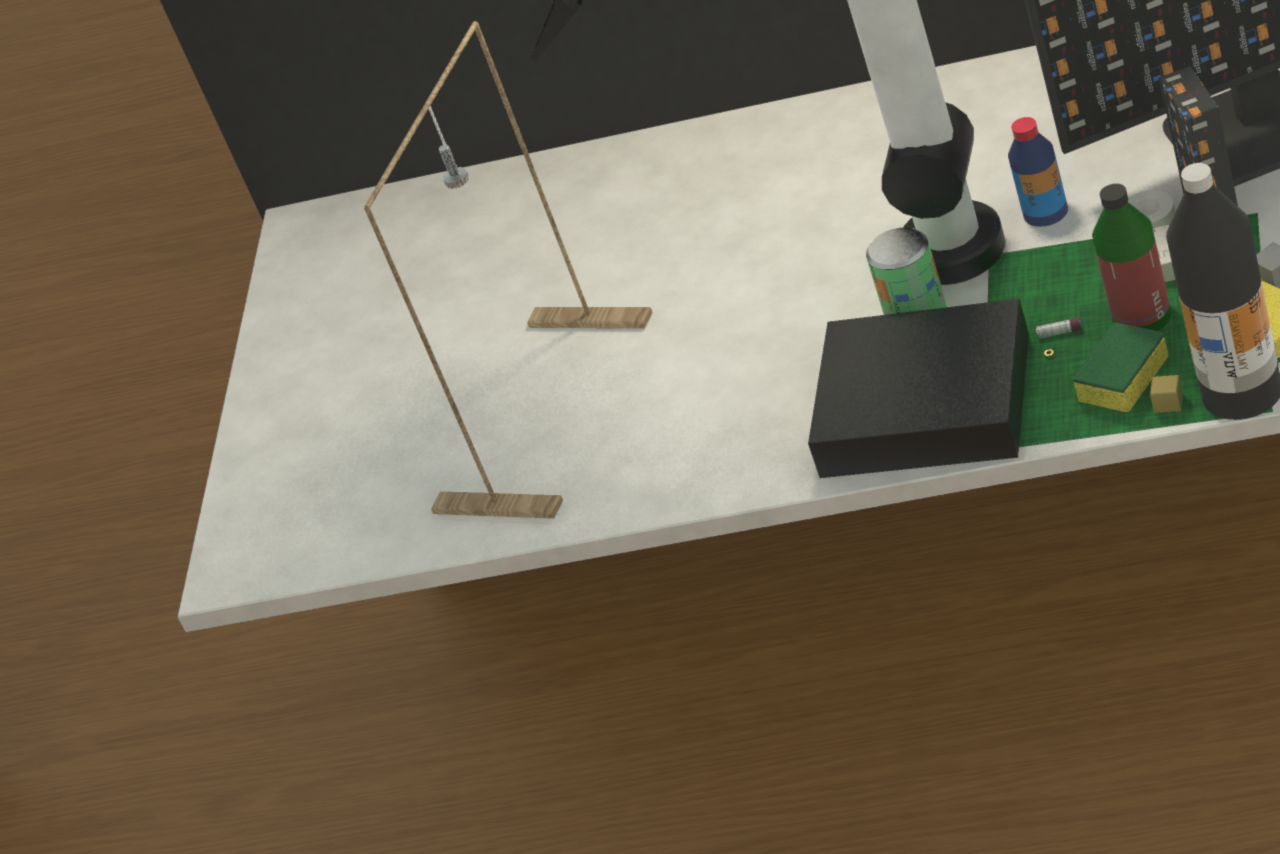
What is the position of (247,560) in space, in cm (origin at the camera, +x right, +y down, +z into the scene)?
(-46.7, 15.9, 358.6)

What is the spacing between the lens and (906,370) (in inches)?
134.33

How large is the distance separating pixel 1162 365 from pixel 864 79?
745mm

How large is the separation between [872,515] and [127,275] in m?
1.683

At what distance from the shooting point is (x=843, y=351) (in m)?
3.468

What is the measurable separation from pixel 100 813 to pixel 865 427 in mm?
1602

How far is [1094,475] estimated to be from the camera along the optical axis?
436.3 centimetres

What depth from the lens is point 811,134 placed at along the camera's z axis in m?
3.898

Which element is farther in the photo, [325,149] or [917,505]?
[917,505]

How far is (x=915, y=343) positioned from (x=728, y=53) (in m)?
0.655

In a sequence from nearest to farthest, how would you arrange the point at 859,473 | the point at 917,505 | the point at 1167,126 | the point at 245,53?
the point at 859,473, the point at 1167,126, the point at 245,53, the point at 917,505

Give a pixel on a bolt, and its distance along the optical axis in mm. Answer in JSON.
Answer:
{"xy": [453, 173], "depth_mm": 3405}

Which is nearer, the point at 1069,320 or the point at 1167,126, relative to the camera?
the point at 1069,320

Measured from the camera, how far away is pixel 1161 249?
3485mm

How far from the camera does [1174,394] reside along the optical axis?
10.828 ft

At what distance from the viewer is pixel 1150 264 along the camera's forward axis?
11.054 feet

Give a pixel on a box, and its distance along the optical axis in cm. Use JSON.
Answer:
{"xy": [920, 389], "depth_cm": 338.1}

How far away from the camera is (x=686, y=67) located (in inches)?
155.35

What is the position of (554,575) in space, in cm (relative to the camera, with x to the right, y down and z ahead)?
(-12.9, 22.3, 453.6)
